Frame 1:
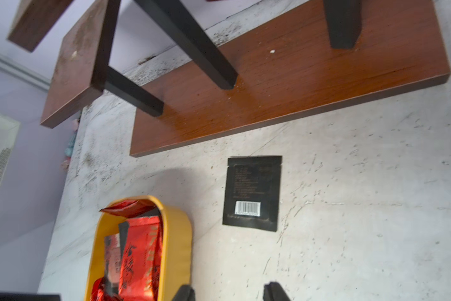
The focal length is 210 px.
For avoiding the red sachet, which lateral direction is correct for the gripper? right
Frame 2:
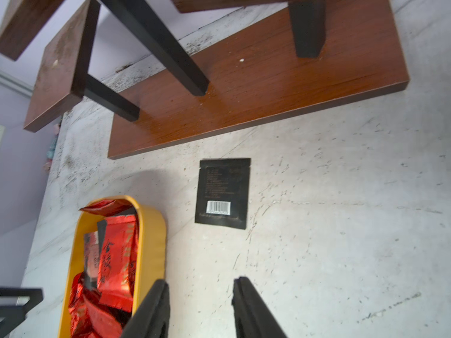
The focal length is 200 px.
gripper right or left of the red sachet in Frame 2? right
